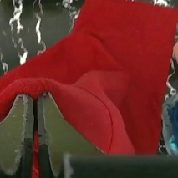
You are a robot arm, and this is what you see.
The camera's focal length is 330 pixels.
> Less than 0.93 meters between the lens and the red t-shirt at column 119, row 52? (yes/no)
Yes
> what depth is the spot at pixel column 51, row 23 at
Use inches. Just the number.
25.4
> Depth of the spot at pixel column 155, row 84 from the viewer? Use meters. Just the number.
0.626
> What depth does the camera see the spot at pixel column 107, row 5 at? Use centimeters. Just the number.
65.7
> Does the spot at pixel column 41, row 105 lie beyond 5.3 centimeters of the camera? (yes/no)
Yes
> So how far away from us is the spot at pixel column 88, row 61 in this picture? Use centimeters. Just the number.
62.0
